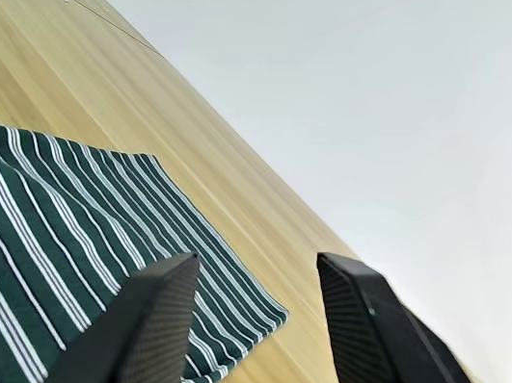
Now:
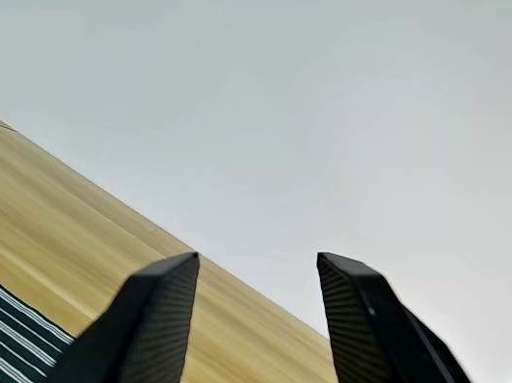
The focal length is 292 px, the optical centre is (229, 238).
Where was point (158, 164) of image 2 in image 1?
[291, 98]
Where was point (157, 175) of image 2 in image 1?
[287, 110]
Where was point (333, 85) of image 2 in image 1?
out of view
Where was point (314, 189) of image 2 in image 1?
[462, 148]
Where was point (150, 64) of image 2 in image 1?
out of view
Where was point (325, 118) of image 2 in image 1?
[499, 68]
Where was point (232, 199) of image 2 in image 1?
[360, 146]
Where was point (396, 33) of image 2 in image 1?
out of view
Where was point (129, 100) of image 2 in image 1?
[277, 27]
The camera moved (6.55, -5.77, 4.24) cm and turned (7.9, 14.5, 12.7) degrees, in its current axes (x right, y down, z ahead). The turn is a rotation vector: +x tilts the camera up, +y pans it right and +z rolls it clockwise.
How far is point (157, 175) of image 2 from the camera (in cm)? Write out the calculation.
Same point in image 1: (287, 110)
Lens distortion: small
With the camera's turn undone = (287, 110) rotated by (-7.9, -14.5, -12.7) degrees = (188, 155)
Disparity in x = 188 − 157 = 31 px
Pixels from centre = 188 − 229 = -41 px
Depth = (focal length × move right − pixels from centre × move ahead) ÷ disparity = (292 × 6.55 − (-41) × 4.24) ÷ 31 = (1912.6 − (-173.84)) ÷ 31 = 2086.44 ÷ 31 = 67.3 cm
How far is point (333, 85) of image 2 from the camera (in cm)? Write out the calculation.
Same point in image 1: out of view, so can't triangulate
Estimated depth ≈ 58.8 cm
